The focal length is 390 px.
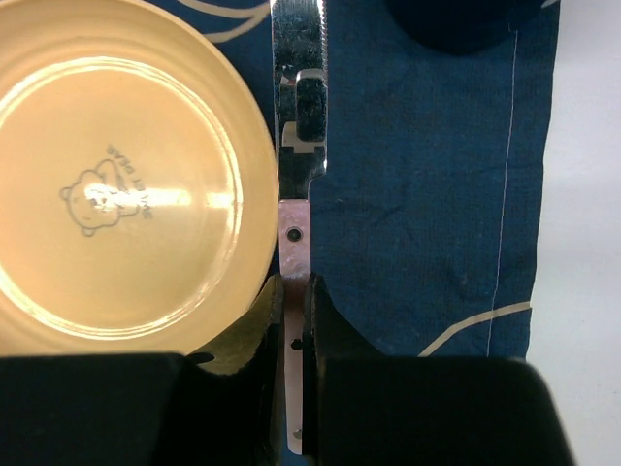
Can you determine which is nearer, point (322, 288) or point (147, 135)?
point (322, 288)

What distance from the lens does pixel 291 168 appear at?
118mm

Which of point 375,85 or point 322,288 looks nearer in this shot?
point 322,288

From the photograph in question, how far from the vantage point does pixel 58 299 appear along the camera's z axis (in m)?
0.208

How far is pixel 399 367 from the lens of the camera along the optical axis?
0.109ft

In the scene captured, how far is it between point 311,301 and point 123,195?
0.467ft

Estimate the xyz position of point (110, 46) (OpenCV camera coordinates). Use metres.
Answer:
(-0.105, -0.098, 0.196)

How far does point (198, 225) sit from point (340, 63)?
0.376 feet

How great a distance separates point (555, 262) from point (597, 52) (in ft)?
0.374

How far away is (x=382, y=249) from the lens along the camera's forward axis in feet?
0.685

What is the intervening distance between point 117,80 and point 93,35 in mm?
24

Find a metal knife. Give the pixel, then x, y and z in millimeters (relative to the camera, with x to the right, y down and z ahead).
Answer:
(299,146), at (-4, -27, 115)

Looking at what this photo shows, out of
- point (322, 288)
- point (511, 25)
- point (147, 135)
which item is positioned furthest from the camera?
point (147, 135)

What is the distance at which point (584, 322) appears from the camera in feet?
0.699

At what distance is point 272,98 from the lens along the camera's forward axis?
0.203 m

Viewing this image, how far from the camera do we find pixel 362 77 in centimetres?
20.3

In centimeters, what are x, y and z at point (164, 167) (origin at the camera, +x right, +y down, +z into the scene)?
(-7.9, -3.6, 20.4)

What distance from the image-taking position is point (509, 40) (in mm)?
199
